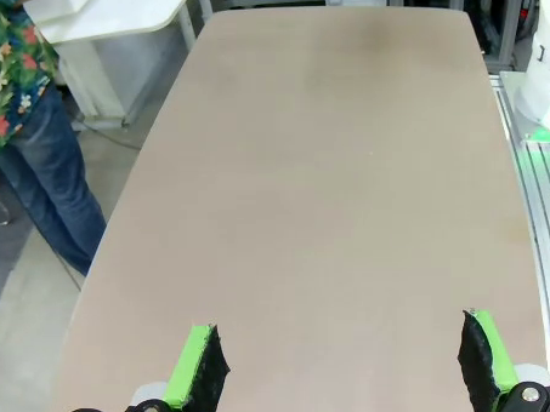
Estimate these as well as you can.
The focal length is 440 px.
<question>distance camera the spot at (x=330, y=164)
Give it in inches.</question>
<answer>25.4 inches.</answer>
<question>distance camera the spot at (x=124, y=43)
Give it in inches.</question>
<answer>83.7 inches.</answer>
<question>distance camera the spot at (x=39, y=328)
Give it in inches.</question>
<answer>62.6 inches.</answer>
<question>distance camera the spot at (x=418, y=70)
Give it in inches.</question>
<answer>29.8 inches.</answer>
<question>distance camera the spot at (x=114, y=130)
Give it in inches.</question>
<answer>89.1 inches.</answer>
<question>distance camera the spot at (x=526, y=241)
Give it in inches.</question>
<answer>20.2 inches.</answer>
